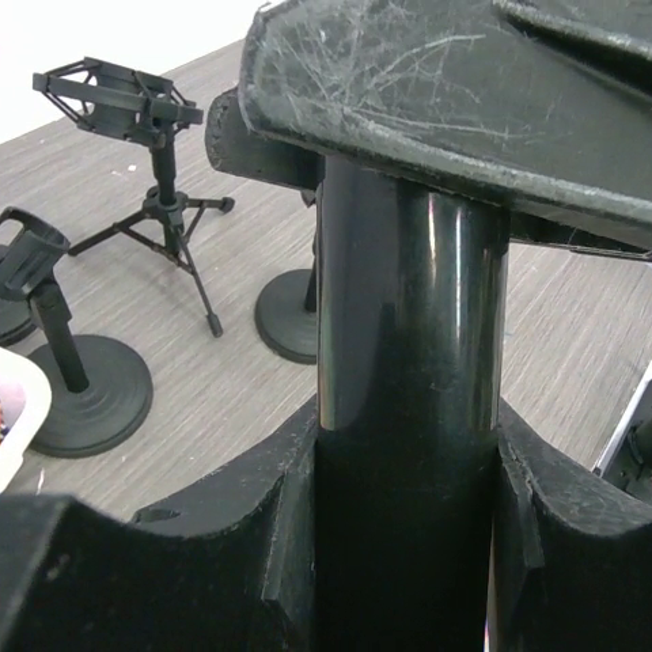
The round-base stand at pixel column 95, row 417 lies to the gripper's left.
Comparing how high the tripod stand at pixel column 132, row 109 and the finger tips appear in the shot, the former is higher.
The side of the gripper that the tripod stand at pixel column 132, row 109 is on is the left.
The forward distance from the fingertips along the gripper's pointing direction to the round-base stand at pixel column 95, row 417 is 6.8 in.
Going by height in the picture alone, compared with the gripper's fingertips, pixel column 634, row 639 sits lower.
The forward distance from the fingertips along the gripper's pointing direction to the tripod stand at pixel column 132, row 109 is 9.1 in.
